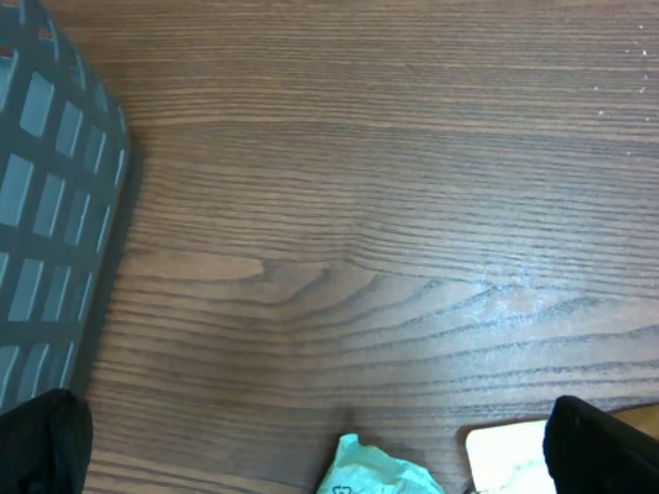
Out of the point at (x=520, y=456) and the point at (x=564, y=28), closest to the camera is the point at (x=520, y=456).
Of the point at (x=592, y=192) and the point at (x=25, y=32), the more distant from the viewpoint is the point at (x=592, y=192).
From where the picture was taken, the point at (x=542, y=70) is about 0.287 metres away.
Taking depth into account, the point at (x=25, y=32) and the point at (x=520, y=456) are 0.279 metres apart.
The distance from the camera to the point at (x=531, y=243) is 0.270 metres.
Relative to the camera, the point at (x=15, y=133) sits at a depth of 0.167 metres.
